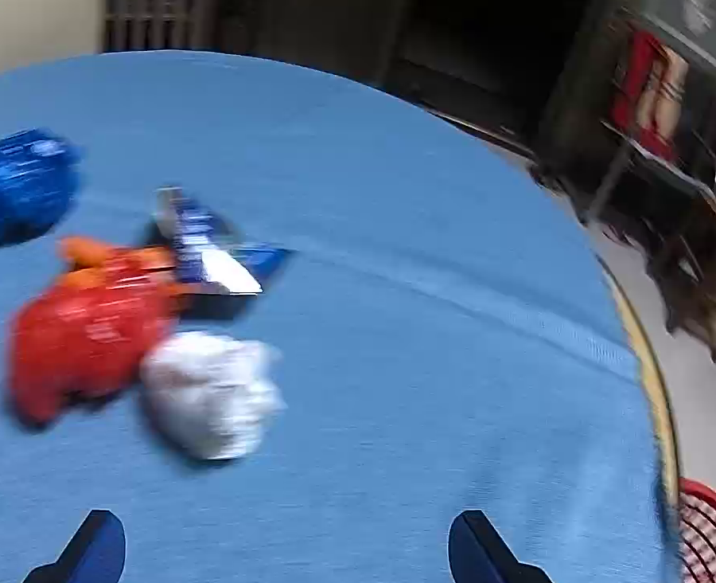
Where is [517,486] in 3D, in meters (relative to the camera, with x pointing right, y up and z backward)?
(0.082, -0.092, -0.221)

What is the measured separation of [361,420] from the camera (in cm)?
22.5

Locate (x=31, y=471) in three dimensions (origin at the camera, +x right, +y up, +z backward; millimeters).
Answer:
(-134, -70, -159)

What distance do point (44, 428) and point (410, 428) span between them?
0.562ft

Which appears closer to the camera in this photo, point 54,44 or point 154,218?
point 154,218

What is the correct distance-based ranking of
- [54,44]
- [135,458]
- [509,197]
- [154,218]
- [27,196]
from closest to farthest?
[135,458], [27,196], [154,218], [509,197], [54,44]

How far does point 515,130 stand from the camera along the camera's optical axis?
2918mm

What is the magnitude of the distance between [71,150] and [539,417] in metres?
0.332

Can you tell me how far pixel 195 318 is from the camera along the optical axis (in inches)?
9.71

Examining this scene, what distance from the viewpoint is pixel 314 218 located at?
1.130ft

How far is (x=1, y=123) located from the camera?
0.377m

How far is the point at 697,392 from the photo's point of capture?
1503 mm

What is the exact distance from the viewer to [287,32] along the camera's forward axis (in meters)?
1.810

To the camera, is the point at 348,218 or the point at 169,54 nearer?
the point at 348,218

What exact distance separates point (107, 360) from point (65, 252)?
0.272 feet

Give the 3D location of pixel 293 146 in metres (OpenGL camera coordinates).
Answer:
(-0.055, 0.133, -0.430)

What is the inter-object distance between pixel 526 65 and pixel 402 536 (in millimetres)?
3912

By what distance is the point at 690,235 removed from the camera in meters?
1.848

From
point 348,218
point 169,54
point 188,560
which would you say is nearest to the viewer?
point 188,560

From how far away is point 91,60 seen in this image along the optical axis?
1.782 ft

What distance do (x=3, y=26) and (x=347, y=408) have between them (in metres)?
0.811

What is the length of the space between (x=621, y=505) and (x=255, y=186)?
32.4 centimetres

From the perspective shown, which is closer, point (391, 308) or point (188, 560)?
point (188, 560)
